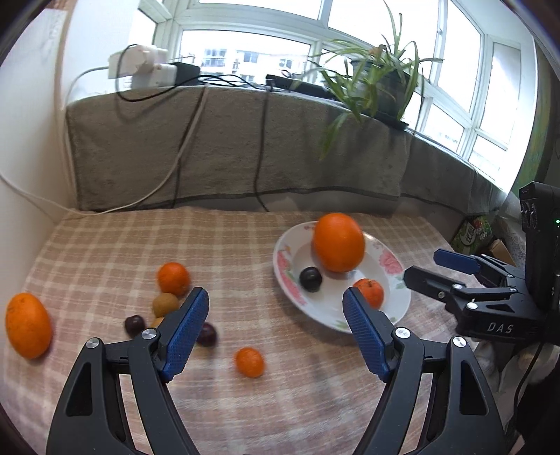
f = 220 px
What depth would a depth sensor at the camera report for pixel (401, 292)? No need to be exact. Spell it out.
Nine inches.
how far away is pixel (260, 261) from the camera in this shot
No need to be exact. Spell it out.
Eleven inches.
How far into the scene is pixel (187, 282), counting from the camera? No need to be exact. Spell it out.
Eight inches.
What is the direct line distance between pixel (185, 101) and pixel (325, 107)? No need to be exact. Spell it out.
Eight inches.
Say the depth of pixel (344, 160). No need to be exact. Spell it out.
Fourteen inches.
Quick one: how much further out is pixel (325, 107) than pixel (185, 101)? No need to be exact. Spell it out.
Two inches.
